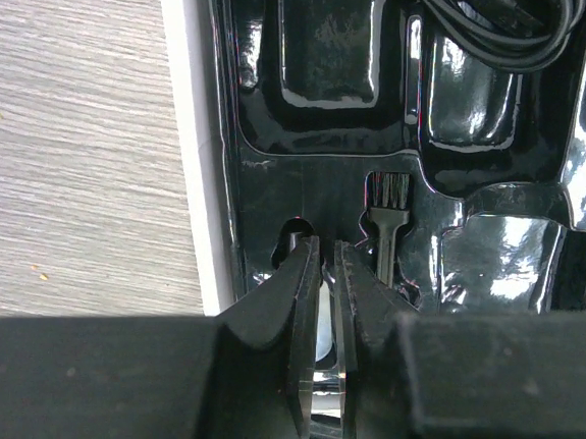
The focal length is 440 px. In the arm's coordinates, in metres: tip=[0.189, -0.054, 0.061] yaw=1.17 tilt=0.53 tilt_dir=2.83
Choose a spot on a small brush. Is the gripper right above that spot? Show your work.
Small brush: pixel (388, 210)
Where the gripper would land: (330, 196)
Error right in the image ~ 0.021 m
Error up in the image ~ 0.014 m (measured parallel to the ground, though from here the point appears below the landing spot)
Image right, in the arm's axes = (cos(yaw), sin(yaw)) = (cos(1.17), sin(1.17)) = (0.390, 0.921)
Image up, in the arm's axes = (-sin(yaw), cos(yaw)) = (-0.921, 0.390)
Move = error right * image right + error up * image up = 0.021 * (0.390, 0.921) + 0.014 * (-0.921, 0.390) = (-0.005, 0.025) m
Target = tip + move = (0.189, -0.054) + (-0.005, 0.025) = (0.184, -0.029) m
Length of the move = sqrt((-0.005)**2 + 0.025**2) = 0.025 m
Lined up (within 0.02 m)? 0.025 >= 0.02, so no
